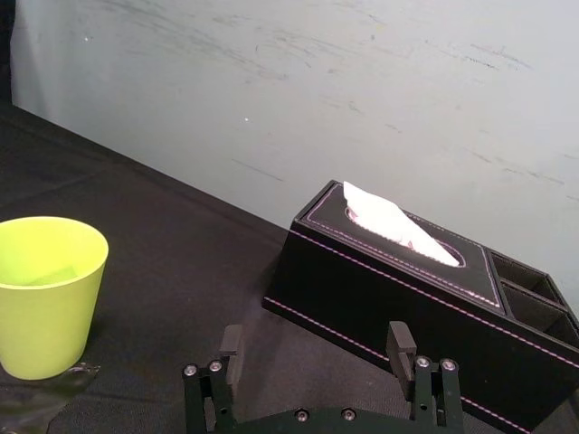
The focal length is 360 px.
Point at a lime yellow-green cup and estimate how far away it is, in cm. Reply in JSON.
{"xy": [44, 293], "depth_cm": 16.9}
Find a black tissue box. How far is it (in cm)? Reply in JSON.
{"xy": [425, 289], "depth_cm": 26.2}
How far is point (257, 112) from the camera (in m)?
0.68
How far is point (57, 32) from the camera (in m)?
0.76
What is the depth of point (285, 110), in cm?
66.3
